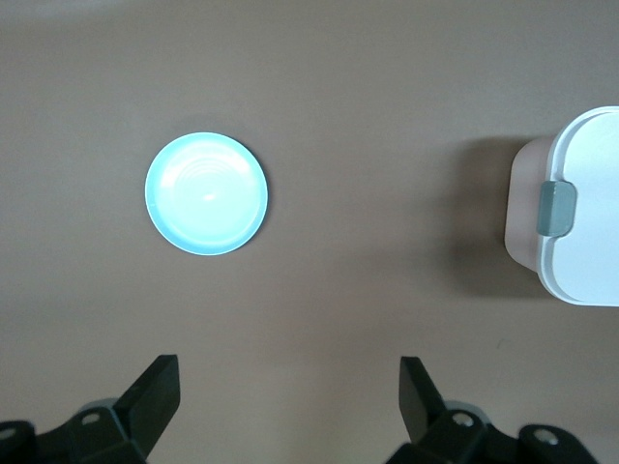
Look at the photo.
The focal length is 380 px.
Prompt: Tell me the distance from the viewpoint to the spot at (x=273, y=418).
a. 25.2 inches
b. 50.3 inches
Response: a

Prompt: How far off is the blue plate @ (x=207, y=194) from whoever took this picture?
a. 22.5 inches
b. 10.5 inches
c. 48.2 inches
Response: a

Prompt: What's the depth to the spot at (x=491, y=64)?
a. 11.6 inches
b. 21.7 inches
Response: b

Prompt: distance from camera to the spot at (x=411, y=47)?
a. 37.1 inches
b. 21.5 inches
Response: b

